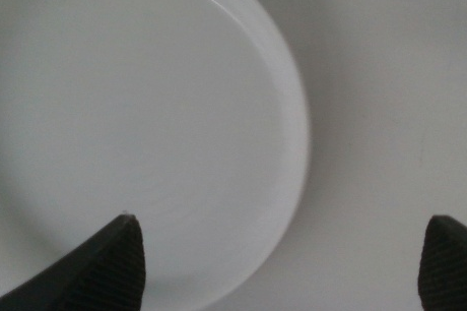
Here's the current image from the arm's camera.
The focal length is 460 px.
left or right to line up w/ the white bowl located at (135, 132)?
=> left
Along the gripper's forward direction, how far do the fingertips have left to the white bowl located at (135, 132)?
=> 120 millimetres from the fingertips.
